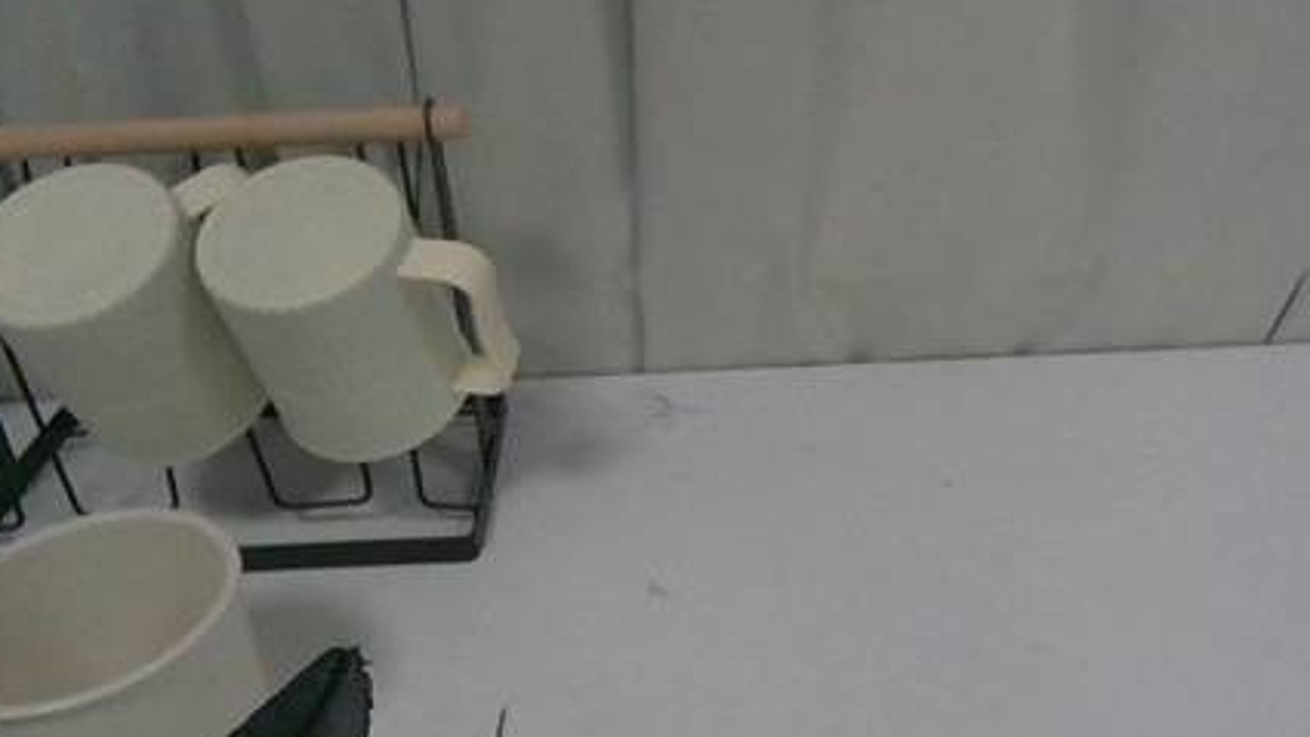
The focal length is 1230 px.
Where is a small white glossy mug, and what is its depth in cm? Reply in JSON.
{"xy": [78, 269], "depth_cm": 42.0}
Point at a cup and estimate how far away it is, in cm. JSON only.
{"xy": [90, 658], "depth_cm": 41.8}
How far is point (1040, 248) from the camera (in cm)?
61.3
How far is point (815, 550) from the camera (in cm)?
52.6
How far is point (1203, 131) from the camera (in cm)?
57.1
